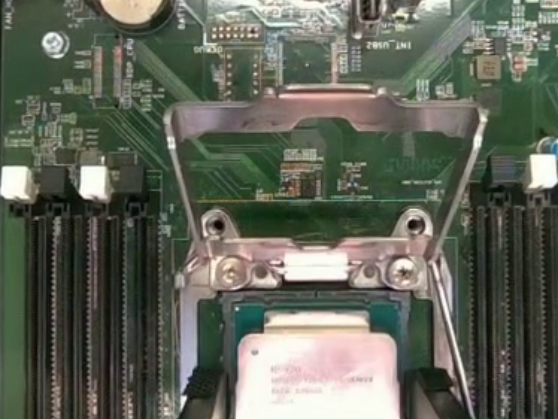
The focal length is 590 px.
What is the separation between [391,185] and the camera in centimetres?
16.7

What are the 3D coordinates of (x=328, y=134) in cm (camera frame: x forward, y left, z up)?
(16.7, -1.4, 2.1)

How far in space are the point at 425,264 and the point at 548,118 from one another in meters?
0.054

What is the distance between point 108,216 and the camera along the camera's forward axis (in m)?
0.164

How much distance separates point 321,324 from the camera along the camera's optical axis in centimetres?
16.1

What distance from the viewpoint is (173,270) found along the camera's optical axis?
0.550ft

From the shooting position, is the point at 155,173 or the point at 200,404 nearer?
the point at 200,404

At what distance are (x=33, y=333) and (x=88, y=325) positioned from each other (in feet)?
0.050

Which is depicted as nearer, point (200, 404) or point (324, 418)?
point (200, 404)

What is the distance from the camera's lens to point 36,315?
0.168m

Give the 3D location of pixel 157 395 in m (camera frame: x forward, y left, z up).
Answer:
(0.169, 0.034, -0.052)

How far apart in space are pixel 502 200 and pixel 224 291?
3.15 inches

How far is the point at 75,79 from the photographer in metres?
0.168

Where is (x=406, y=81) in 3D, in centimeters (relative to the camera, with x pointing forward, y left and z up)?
(16.6, -3.6, 3.6)

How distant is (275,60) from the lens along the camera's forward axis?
166 mm

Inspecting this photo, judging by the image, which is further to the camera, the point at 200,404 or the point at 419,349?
the point at 419,349

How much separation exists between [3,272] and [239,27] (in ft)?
0.315

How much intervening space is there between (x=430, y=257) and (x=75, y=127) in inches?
4.19

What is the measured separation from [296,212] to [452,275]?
47 millimetres

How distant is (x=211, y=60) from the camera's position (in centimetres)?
16.6

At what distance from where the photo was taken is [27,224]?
16.6cm
